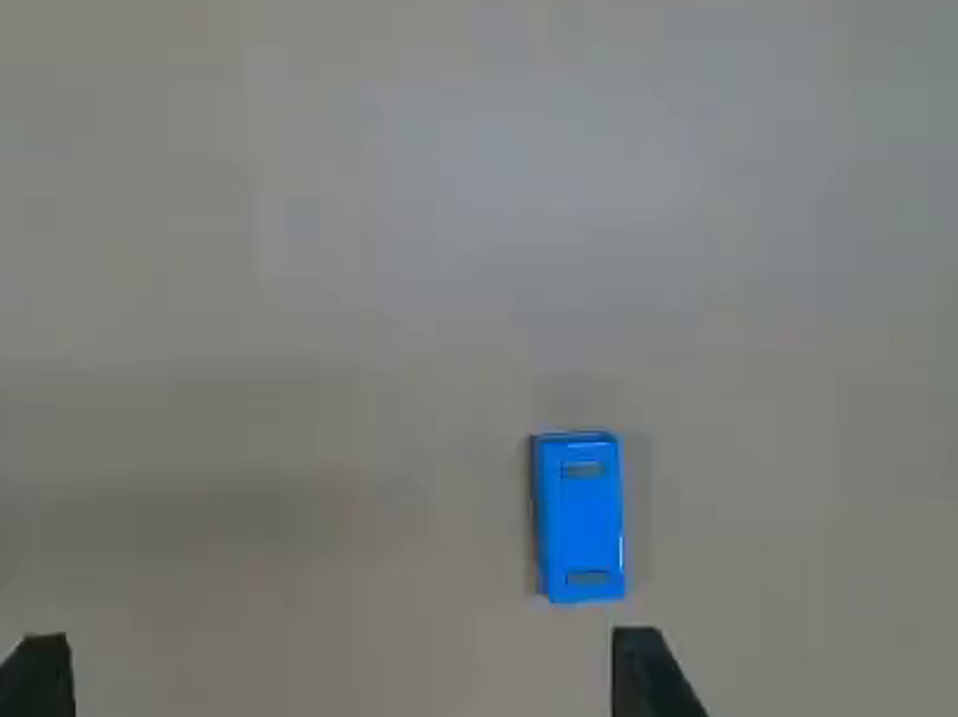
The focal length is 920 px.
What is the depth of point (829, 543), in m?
0.64
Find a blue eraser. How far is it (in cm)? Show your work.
Pixel: (578, 469)
Endpoints: (574, 431), (584, 599)
Span in the image = √((584 - 574)² + (599 - 431)²) = 168 px
Actual span ≈ 11.2 cm
Depth = focal length × actual span / span in the image = 920 × 11.2 / 168 = 61.3 cm
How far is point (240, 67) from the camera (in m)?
0.61
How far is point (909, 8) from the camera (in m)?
0.61
